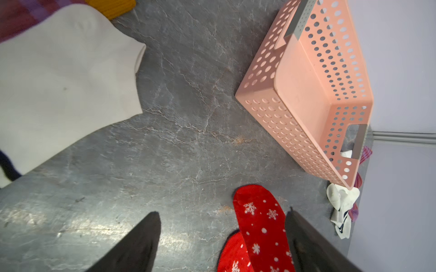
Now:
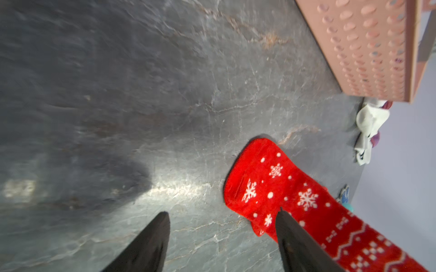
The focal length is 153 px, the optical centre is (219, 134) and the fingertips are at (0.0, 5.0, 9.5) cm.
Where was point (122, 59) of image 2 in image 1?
[151, 156]
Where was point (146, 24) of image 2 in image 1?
[167, 139]
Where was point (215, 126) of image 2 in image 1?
[196, 192]
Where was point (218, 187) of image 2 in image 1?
[193, 237]
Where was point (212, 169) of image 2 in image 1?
[190, 222]
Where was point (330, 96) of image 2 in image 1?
[293, 174]
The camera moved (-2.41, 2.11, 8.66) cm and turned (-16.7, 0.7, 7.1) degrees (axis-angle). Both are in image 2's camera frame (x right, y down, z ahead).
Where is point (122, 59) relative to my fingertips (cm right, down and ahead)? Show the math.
Match in image 1: (151, 156)
Lens distortion: small, but non-square pixels can throw off triangulation
Depth ≈ 8.4 cm
Right of the camera ≈ -5.4 cm
Down from the camera ≈ -3.8 cm
Offset = (right, down, depth) - fingertips = (-5.4, -3.8, 8.4) - (0.0, 5.0, 9.5) = (-5.4, -8.8, -1.1) cm
Between the fingers? no
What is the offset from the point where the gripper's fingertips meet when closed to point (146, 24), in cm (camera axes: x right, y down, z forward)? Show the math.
Match in image 1: (167, 139)
Lens distortion: small
Without the rotation = (167, 139) rotated by (16.7, -0.7, -7.1) degrees = (162, 100)
Disparity in y = 100 - 24 = 76 px
Pixels from centre = 100 - 134 = -34 px
Depth = (focal length * move down - pixels from centre * move ahead) / disparity = (153 * 2.11 - (-34) * 8.66) / 76 = (322.83 - (-294.44)) / 76 = 617.27 / 76 = 8.1 cm
Right of the camera ≈ -3.9 cm
Down from the camera ≈ -5.5 cm
Offset = (right, down, depth) - fingertips = (-3.9, -5.5, 8.1) - (0.0, 5.0, 9.5) = (-3.9, -10.5, -1.4) cm
Between the fingers? no
